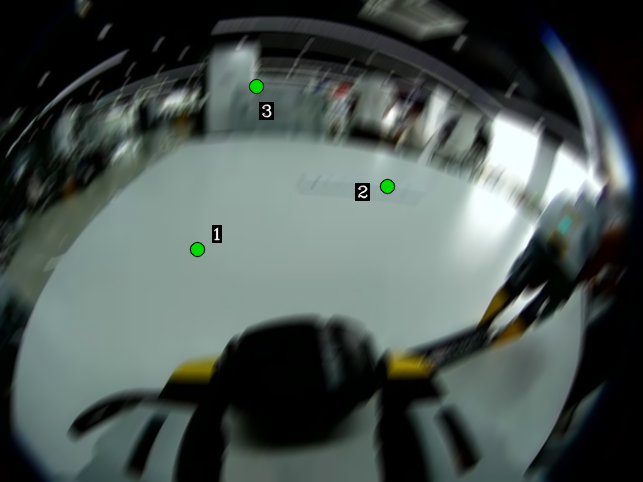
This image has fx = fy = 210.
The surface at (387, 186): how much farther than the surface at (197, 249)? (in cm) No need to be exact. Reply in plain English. Measured from the camera, the surface at (387, 186) sits behind the surface at (197, 249) by 23 centimetres.
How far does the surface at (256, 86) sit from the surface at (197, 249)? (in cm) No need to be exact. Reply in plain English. The segment joining the surface at (197, 249) and the surface at (256, 86) has a length of 98 centimetres.
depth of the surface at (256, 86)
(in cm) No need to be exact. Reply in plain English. The distance from the camera to the surface at (256, 86) is 78 centimetres.
